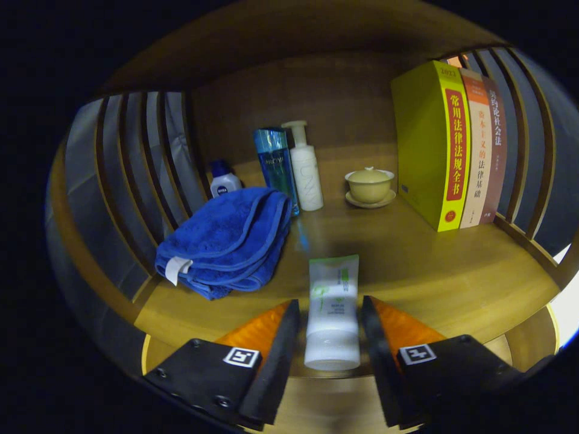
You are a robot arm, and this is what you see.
The wooden countertop at (452, 270): less than 9.5 cm from camera? no
What's the distance from my viewpoint to the spot at pixel (205, 232) in centimetres? 22.0 cm
which of the spot at pixel (397, 269) and the spot at pixel (266, 284) does the camera see from farther away the spot at pixel (266, 284)
Which of the spot at pixel (200, 179) or the spot at pixel (418, 136) is the shorter distance from the camera? the spot at pixel (418, 136)
I need to know: is the spot at pixel (294, 181) nearer the camera than the spot at pixel (199, 263) is? no
